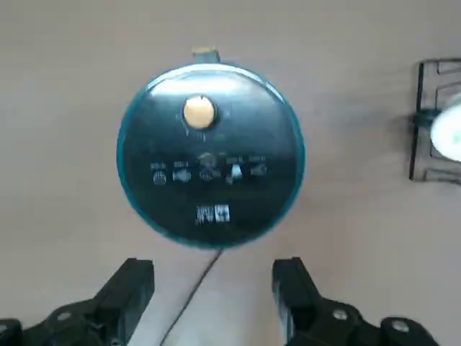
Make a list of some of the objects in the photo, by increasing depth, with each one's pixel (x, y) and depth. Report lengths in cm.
dark teal rice cooker: [210, 153]; 30.4 cm
black metal rack: [438, 79]; 51.3 cm

